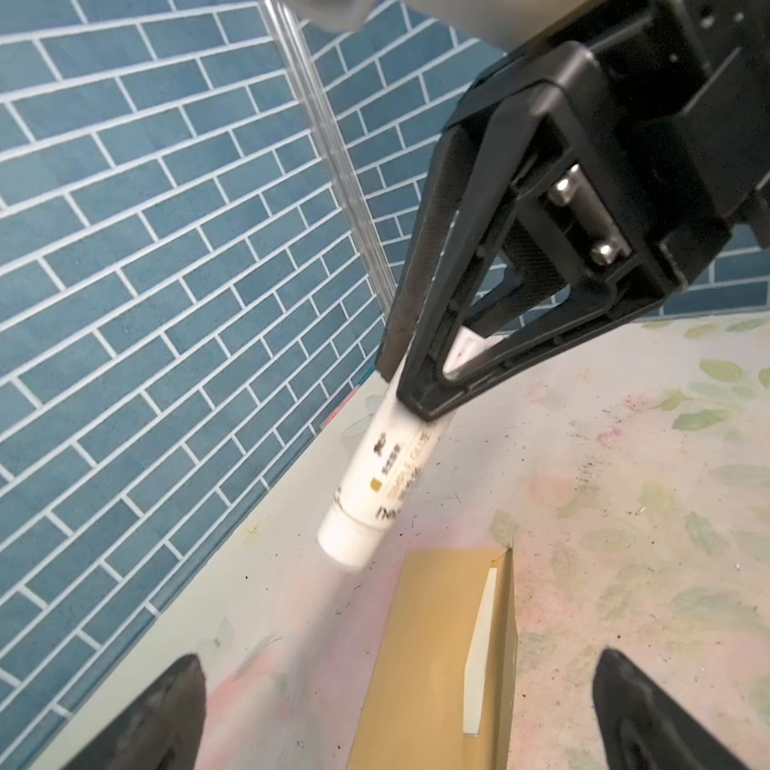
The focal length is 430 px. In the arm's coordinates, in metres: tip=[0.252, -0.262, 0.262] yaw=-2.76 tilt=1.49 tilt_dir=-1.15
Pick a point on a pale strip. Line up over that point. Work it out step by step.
Pale strip: at (480, 653)
Going straight down, the gripper lands: below the picture
Error right in the picture ≈ -0.021 m
Error up in the picture ≈ 0.153 m
Picture right, in the arm's axes = (cos(yaw), sin(yaw)) = (cos(-2.76), sin(-2.76)) = (-0.928, -0.372)
Picture up, in the arm's axes = (-sin(yaw), cos(yaw)) = (0.372, -0.928)
Move = error right × picture right + error up × picture up = -0.021 × (-0.928, -0.372) + 0.153 × (0.372, -0.928) = (0.076, -0.134) m
Target = tip + move = (0.252, -0.262) + (0.076, -0.134) = (0.328, -0.396) m
Distance to move = √(0.076² + (-0.134)²) = 0.154 m
Already lined up (within 0.02 m)? 0.154 ≥ 0.02, so no
